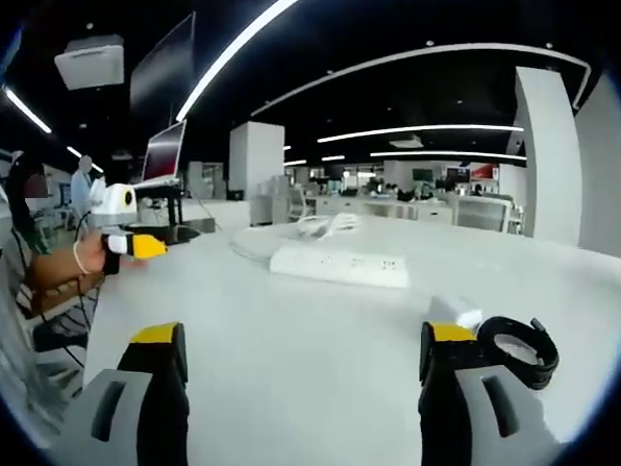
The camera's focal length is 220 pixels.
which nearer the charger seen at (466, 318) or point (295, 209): charger seen at (466, 318)
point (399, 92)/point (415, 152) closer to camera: point (399, 92)
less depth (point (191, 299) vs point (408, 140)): point (191, 299)
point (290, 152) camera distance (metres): 5.51
